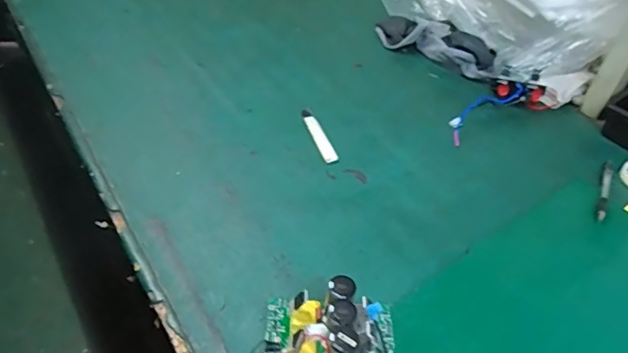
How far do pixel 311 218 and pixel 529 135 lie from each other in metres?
0.427

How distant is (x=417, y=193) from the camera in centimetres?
71.8

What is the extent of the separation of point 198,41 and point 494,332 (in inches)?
30.89

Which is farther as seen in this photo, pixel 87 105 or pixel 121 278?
pixel 121 278

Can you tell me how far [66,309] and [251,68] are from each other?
848 mm

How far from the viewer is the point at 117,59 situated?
3.135 feet

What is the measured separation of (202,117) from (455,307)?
504 millimetres

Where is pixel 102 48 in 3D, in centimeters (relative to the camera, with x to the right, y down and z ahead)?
(-41.7, -25.4, 97.8)

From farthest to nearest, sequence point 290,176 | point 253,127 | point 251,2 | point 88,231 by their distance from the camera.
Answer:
point 88,231 → point 251,2 → point 253,127 → point 290,176

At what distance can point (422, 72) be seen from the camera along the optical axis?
993 millimetres

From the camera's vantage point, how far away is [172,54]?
3.207ft

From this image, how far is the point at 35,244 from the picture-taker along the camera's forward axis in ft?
5.214

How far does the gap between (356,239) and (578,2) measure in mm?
655

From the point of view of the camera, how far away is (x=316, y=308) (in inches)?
21.70

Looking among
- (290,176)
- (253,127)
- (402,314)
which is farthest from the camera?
(253,127)

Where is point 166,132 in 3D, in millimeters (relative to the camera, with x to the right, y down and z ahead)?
(-239, -71, 798)

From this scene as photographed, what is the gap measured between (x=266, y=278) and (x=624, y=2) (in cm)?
80.9

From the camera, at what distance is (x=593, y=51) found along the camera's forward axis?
0.912m

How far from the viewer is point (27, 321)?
1315mm

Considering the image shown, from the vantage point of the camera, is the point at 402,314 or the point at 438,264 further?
the point at 438,264

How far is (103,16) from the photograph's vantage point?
105.4cm

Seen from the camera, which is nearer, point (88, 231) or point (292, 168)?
point (292, 168)

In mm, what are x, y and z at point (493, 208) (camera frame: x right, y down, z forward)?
(258, 46, 698)
